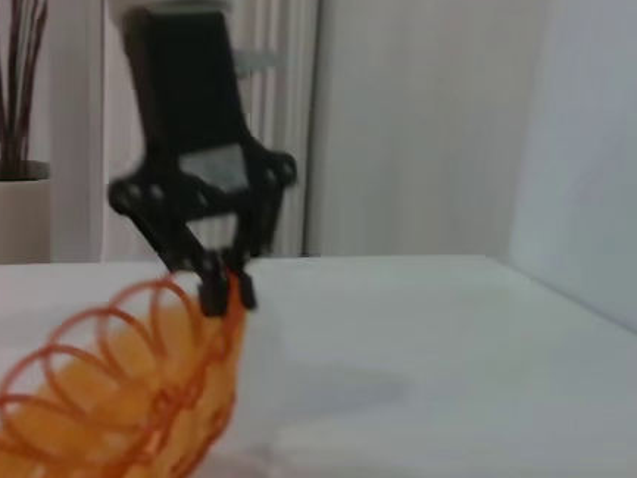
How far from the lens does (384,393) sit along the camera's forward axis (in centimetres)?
54.2

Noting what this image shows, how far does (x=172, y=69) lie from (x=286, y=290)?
0.350 metres

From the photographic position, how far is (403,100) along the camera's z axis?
1416mm

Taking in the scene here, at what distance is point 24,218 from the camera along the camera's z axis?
2.355m

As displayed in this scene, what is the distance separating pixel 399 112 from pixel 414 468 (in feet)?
3.408

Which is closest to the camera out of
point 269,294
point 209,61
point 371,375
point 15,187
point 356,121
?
point 209,61

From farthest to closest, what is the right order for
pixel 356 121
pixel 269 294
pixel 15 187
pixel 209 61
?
pixel 15 187 > pixel 356 121 > pixel 269 294 > pixel 209 61

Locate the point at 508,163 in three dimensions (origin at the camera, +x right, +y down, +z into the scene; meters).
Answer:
(0.236, -0.093, 1.107)

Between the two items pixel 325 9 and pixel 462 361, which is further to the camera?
pixel 325 9

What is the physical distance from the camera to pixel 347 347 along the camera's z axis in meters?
0.616

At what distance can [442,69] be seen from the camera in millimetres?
1290

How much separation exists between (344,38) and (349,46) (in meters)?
0.033

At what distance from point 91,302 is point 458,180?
2.237 feet

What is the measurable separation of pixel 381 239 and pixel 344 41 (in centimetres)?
40.4

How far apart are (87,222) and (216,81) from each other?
66.93 inches

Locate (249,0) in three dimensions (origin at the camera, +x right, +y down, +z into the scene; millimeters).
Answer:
(-133, -460, 1760)

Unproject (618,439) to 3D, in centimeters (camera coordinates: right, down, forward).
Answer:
(17.1, 11.4, 50.1)

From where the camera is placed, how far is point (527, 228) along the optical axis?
859 millimetres

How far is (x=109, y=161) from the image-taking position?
1.856 meters

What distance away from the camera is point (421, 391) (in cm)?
54.8

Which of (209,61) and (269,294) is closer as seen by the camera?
(209,61)

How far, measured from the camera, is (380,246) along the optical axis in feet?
4.987
